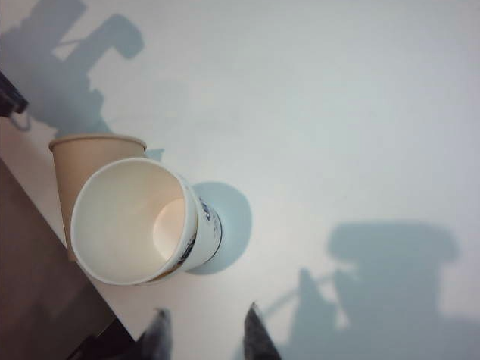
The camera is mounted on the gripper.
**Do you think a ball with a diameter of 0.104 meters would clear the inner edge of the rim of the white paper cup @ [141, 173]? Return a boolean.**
False

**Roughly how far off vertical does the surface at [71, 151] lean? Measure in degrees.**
77 degrees

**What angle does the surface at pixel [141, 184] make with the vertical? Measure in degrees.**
2 degrees

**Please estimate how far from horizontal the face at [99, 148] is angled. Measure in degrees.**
41 degrees

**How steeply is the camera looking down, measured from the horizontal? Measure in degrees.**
71 degrees

